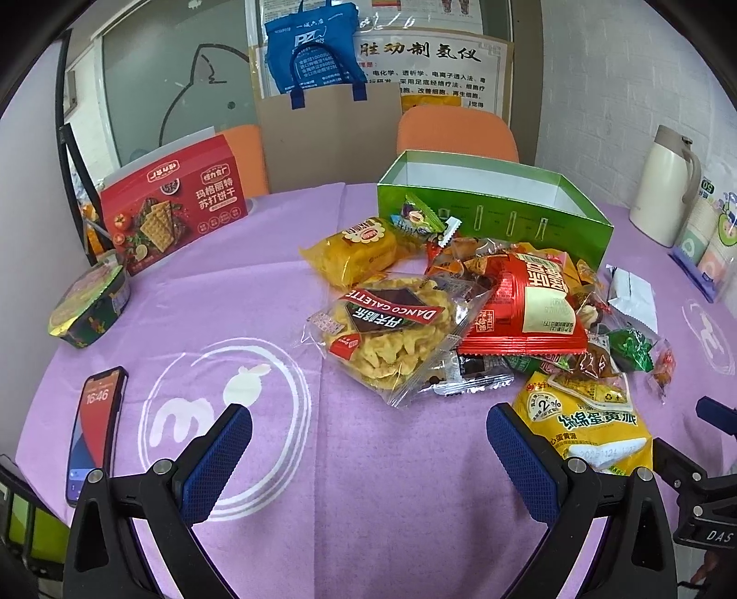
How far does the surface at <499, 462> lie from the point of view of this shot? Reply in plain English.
The surface at <499, 462> sits 0.144 m from the camera.
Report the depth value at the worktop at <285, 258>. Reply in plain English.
In camera coordinates, the worktop at <285, 258> has a depth of 0.301 m.
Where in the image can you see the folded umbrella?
I can't spot any folded umbrella.
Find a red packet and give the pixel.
<530, 303>
